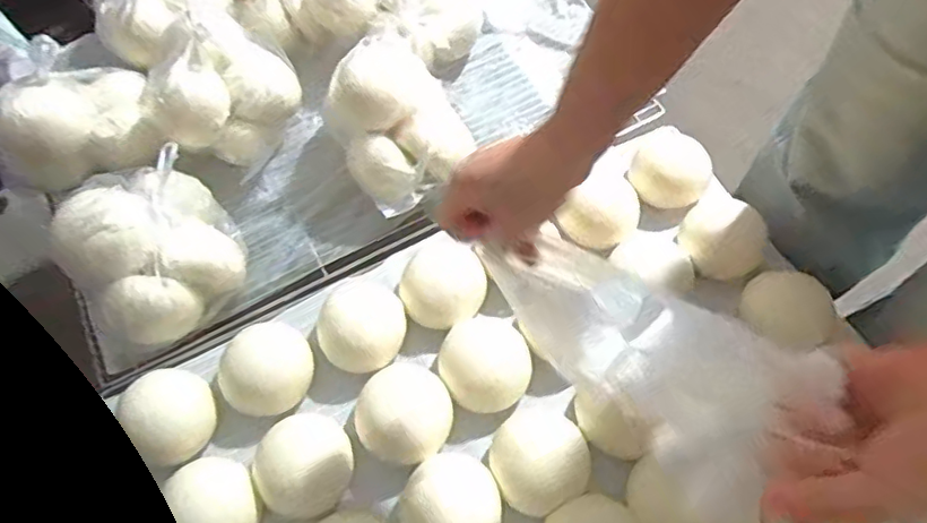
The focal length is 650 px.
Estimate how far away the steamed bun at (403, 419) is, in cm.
61.4
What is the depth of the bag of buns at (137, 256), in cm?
66.8
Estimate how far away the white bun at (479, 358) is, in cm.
63.9
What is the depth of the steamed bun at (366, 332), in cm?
66.0
